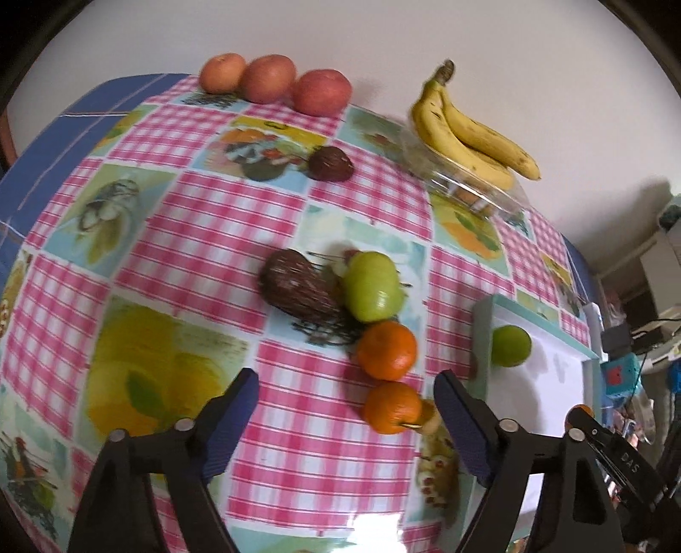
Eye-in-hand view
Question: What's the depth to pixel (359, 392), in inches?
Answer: Roughly 6.5 inches.

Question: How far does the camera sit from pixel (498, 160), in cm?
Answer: Roughly 26.5 centimeters.

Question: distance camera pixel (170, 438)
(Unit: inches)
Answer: Roughly 2.2 inches.

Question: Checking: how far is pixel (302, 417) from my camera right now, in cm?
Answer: Roughly 14.8 centimeters.

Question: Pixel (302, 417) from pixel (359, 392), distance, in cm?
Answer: Roughly 4.1 centimeters.

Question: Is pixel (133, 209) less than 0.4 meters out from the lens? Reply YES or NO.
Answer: YES.

